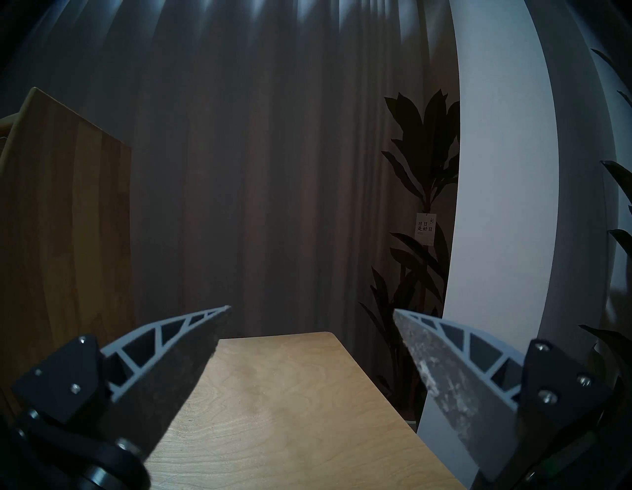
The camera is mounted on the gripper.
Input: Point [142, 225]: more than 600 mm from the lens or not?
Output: Yes
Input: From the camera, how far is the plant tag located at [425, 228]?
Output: 918 mm
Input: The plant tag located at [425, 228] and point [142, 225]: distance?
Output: 1109 mm
